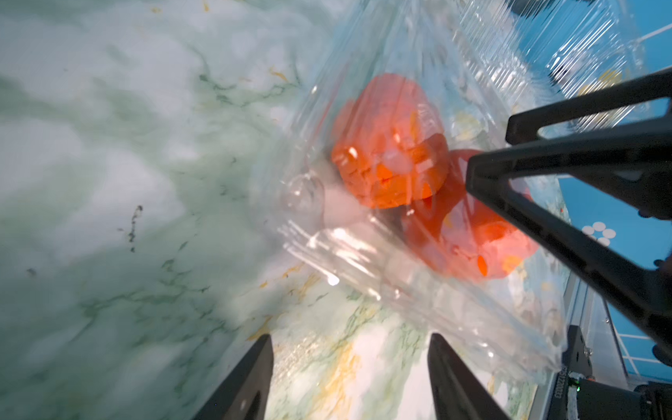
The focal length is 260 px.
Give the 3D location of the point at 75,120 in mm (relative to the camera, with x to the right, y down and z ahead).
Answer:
(-88, -29, 92)

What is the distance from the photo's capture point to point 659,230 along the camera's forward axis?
43.8 cm

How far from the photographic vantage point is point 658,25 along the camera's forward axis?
1.175ft

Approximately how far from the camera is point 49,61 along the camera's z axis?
0.293ft

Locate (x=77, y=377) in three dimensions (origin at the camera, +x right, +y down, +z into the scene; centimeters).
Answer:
(-7.8, 4.7, 8.6)

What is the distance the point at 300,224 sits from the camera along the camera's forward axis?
138 millimetres

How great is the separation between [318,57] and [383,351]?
171 millimetres

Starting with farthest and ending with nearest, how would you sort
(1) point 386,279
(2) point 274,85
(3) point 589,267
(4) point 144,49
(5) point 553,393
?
(5) point 553,393
(1) point 386,279
(2) point 274,85
(4) point 144,49
(3) point 589,267

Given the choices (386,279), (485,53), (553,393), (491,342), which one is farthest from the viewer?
(485,53)

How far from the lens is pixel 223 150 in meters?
0.119

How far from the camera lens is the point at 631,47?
386 millimetres

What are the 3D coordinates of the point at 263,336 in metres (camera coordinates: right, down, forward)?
(-0.024, 0.040, 0.093)

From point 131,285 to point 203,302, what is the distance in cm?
2.4

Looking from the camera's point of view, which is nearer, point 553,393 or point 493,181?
point 493,181

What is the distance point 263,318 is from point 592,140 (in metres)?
0.133

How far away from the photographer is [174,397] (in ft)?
0.324

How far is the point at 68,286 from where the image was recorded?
3.42 inches

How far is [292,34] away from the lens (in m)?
0.150

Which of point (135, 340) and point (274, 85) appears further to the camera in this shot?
point (274, 85)

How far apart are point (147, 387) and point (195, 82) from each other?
4.34 inches

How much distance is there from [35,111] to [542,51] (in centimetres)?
65.5

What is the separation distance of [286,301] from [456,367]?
0.077 m

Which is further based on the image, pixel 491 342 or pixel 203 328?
pixel 491 342
